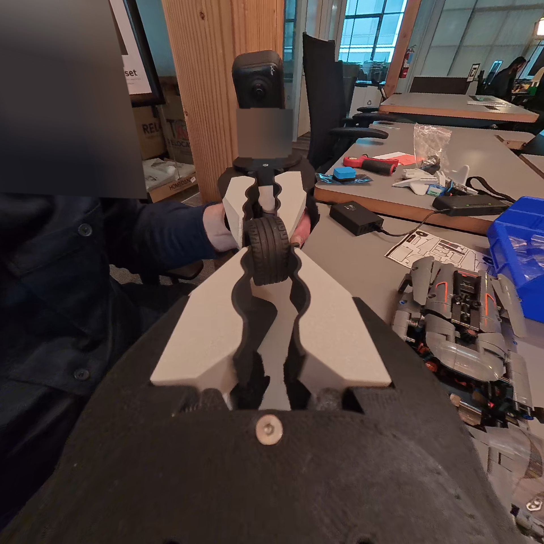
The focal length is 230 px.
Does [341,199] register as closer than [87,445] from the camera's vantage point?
No

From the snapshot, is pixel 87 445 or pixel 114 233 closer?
pixel 87 445

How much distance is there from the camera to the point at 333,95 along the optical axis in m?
1.246

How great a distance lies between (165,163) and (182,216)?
2.447 metres

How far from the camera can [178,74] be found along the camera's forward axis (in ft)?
1.557

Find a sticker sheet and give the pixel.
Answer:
(435, 250)

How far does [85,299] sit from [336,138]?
1.118 meters

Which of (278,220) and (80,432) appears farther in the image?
(278,220)

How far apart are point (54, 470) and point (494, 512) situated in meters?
0.350

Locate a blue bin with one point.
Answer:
[518,253]

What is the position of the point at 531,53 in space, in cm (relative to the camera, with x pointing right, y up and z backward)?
(521.7, 440.7, -459.6)

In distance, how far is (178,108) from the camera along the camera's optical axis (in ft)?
7.745

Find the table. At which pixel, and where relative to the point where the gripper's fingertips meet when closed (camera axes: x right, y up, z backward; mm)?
[338,265], offset (122, -2, -267)

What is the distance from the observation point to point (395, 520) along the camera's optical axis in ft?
0.126

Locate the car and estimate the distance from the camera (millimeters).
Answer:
[459, 320], 243 millimeters

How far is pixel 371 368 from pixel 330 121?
1.455 meters

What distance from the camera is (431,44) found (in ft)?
16.161

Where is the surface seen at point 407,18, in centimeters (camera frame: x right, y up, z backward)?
(188.8, 353.3, -318.5)

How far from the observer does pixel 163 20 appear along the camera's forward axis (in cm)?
212.2

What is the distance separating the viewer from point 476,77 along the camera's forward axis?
15.244 ft

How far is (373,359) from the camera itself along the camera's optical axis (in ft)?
0.227
